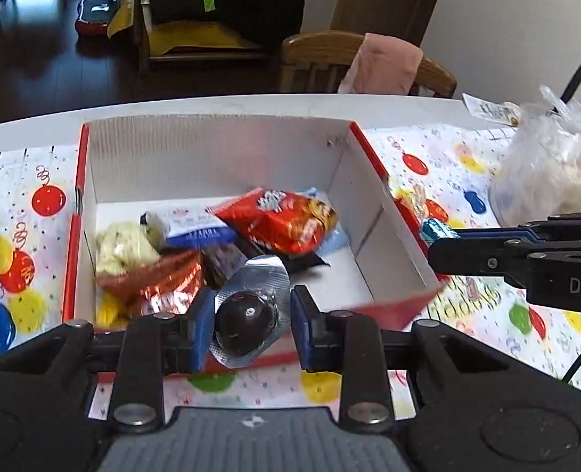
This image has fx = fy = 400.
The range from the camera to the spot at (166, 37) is 172 cm.
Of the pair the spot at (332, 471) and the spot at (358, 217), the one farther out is the spot at (358, 217).
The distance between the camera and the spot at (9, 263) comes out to 32 cm.
